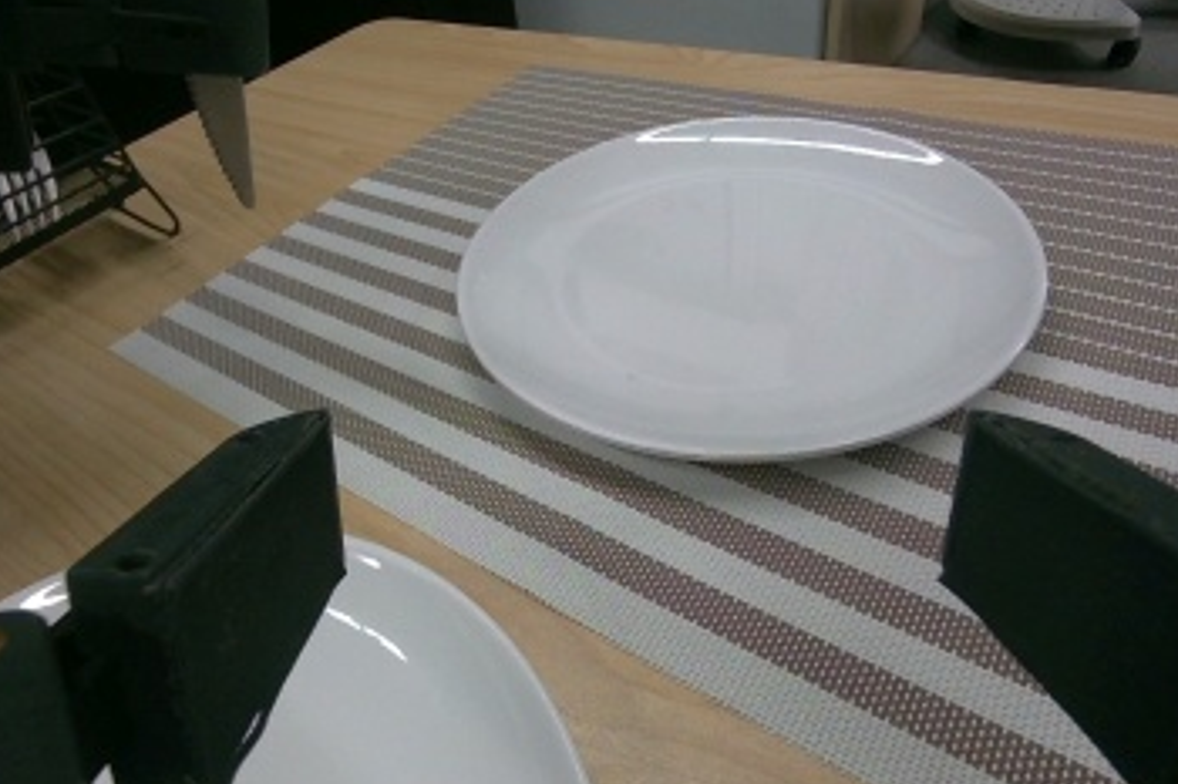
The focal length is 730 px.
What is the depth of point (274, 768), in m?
0.17
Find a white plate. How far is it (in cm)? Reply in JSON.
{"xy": [752, 287], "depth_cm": 26.9}
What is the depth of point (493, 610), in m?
0.20
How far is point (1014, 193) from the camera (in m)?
0.29
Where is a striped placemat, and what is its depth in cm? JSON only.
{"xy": [752, 573], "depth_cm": 19.1}
